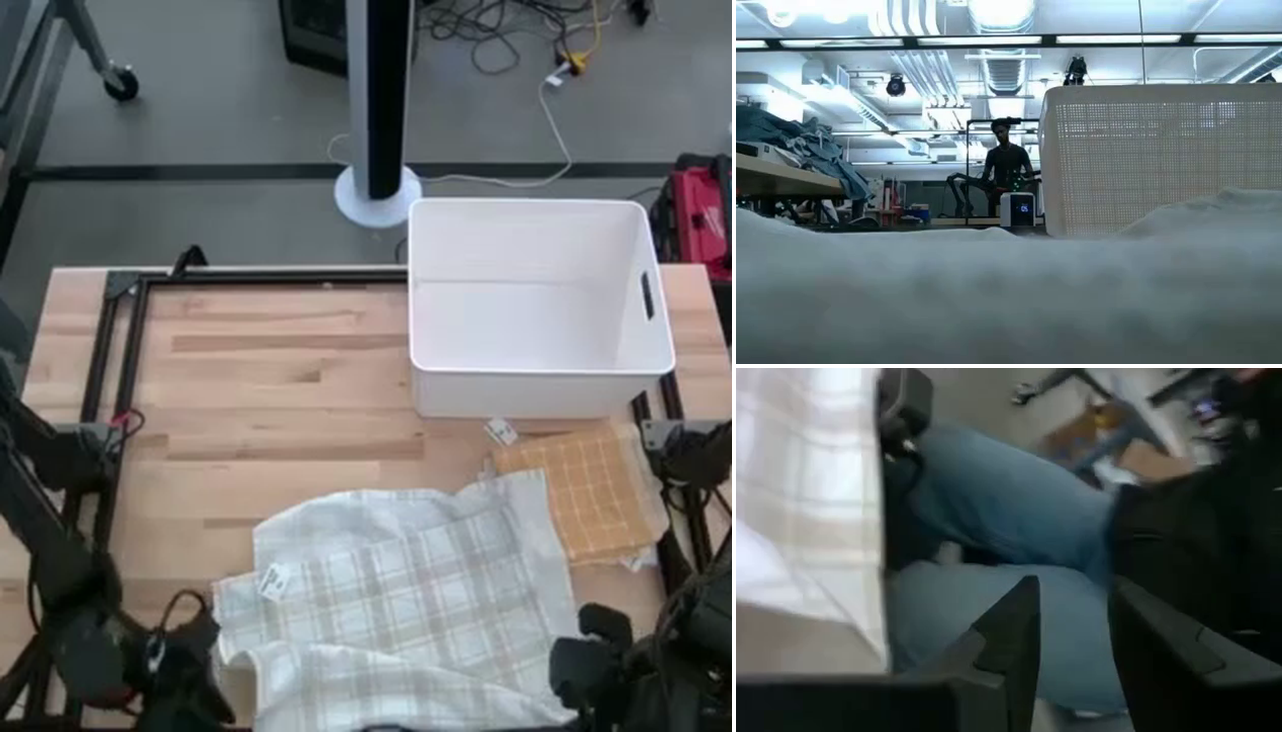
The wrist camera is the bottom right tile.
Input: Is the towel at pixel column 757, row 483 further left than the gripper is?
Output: yes
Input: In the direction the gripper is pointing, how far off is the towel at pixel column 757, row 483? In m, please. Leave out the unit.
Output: 0.107
